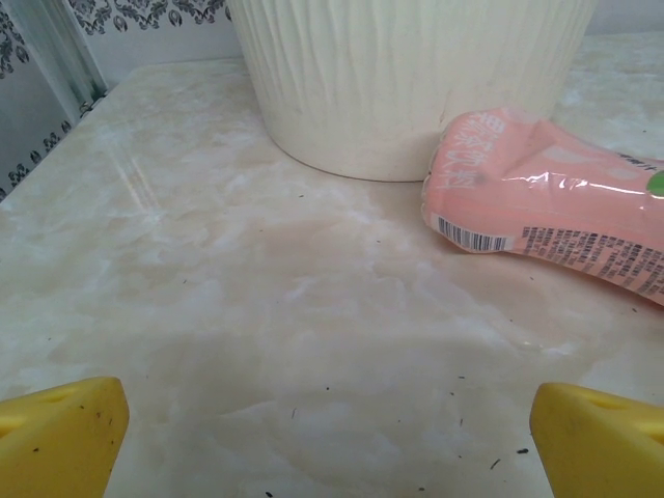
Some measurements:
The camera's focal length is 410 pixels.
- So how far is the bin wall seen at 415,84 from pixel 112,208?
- Roughly 20.5 cm.
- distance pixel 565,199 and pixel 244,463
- My estimate is 15.6 cm.
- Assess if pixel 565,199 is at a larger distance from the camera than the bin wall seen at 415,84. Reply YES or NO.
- NO.
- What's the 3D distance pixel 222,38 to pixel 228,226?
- Around 27.2 cm.
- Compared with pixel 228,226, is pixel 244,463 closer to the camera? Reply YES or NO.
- YES.
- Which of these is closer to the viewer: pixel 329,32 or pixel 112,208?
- Pixel 329,32.
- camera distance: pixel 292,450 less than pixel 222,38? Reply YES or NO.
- YES.
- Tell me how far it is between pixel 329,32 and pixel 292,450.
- About 18.9 cm.
